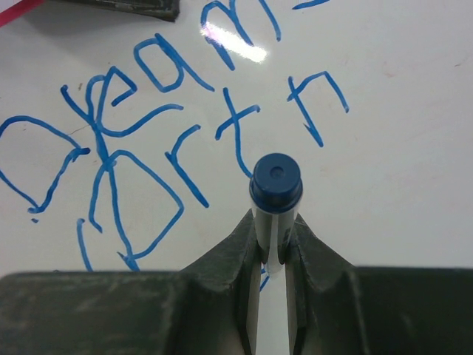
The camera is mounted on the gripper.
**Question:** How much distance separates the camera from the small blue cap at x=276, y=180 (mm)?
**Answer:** 73

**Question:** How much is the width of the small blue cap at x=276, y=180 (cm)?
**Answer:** 1.2

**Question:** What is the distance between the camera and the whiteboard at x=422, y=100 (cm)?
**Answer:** 20.1

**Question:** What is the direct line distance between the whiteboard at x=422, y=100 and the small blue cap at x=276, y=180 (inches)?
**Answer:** 6.4

